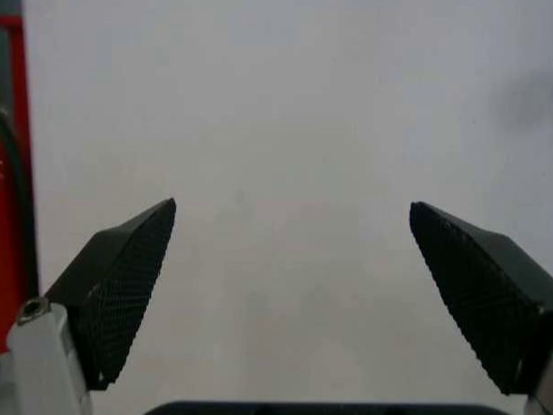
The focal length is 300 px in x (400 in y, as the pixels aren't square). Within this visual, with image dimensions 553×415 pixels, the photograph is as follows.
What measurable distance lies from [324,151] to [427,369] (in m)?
0.331

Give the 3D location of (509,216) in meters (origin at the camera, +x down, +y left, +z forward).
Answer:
(0.010, -0.353, 0.451)

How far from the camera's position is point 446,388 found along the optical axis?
19.99 inches

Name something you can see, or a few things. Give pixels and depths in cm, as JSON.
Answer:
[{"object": "wall", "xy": [299, 124], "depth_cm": 43.2}]

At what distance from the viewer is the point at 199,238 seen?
46.7cm

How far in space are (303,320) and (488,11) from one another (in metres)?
0.425

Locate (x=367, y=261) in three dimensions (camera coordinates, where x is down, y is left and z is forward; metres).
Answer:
(0.064, -0.143, 0.468)

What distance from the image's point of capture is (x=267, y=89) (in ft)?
1.391

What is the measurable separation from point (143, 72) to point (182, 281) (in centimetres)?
25.0

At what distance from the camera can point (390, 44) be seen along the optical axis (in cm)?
41.1

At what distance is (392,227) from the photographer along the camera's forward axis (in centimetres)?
45.8

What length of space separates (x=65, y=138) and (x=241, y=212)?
0.282 meters

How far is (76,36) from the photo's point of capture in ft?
1.359

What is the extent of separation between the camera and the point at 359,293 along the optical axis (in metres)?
0.479

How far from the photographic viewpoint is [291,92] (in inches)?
16.70
